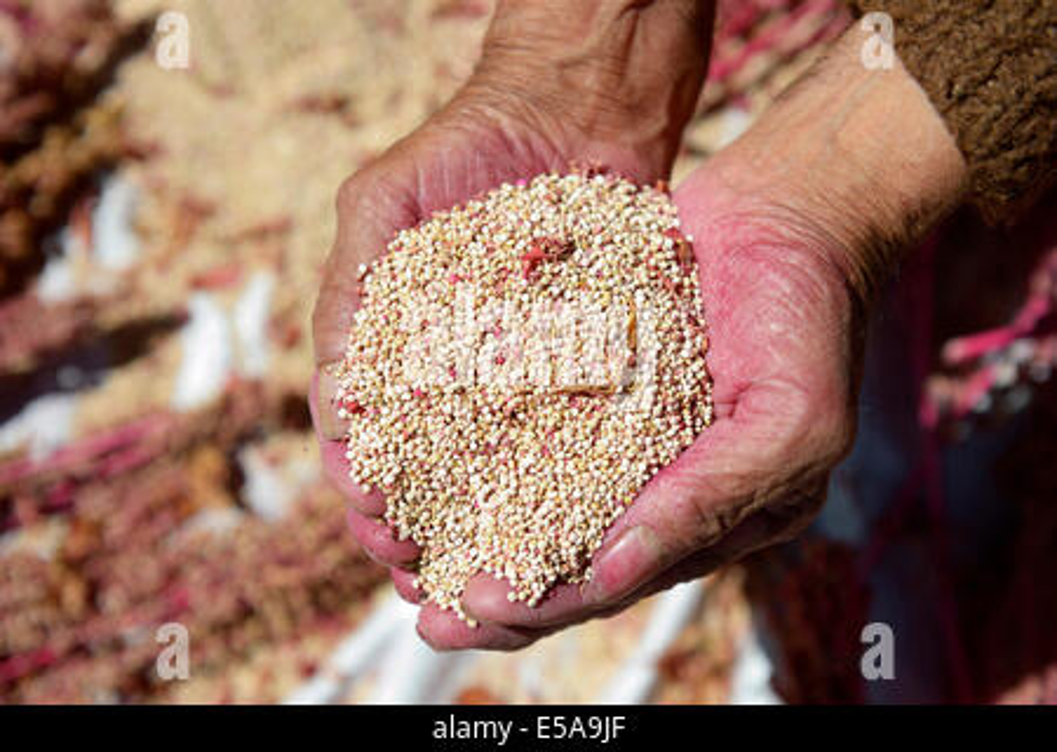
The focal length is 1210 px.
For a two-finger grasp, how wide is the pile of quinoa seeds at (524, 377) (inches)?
about 3.9 inches
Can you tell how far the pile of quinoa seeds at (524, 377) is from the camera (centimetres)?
about 34.1 centimetres
